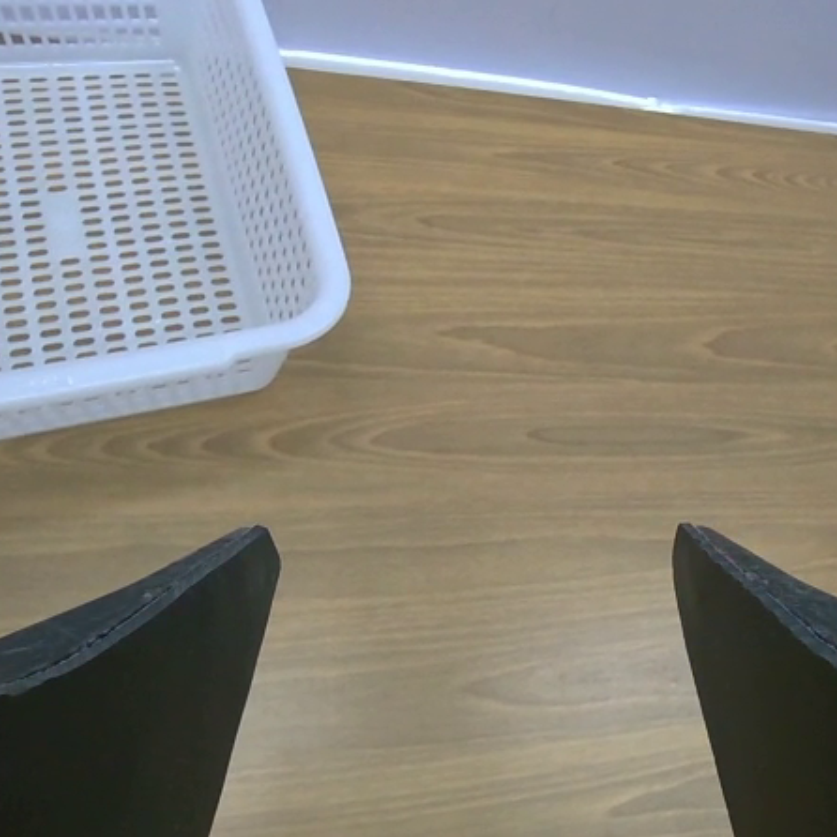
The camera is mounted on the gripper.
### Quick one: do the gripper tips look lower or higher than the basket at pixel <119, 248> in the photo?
lower

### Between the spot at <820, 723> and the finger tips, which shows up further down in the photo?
the spot at <820, 723>

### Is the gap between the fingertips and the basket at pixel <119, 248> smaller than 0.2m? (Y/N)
N

